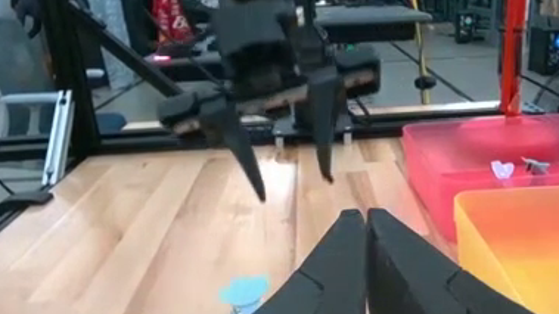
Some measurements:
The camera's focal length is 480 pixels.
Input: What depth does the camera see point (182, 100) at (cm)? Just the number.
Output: 38.4
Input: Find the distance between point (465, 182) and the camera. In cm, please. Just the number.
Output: 42.8
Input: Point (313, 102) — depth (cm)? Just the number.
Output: 37.0
